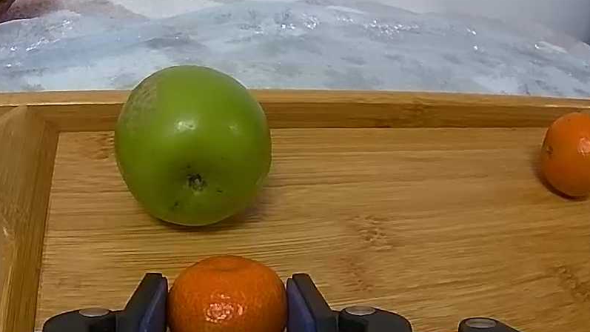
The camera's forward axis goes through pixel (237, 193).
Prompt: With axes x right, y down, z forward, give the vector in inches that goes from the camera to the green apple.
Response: -0.5, -0.2, 7.3

